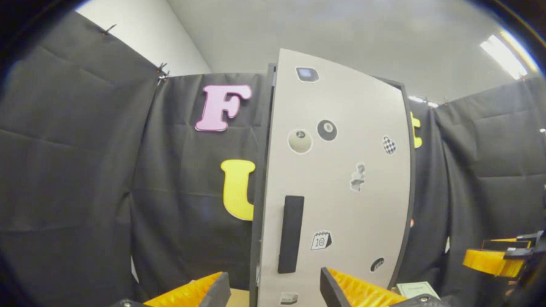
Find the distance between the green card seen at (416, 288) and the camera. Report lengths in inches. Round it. Approximately 19 in.
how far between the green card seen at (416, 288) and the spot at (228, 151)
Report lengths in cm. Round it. It comes to 124 cm.
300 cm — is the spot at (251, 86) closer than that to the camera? yes
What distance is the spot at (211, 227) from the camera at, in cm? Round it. Its depth is about 86 cm.
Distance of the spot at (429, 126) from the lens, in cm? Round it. Depth: 100 cm.
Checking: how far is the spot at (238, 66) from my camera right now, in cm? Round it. Approximately 300 cm.
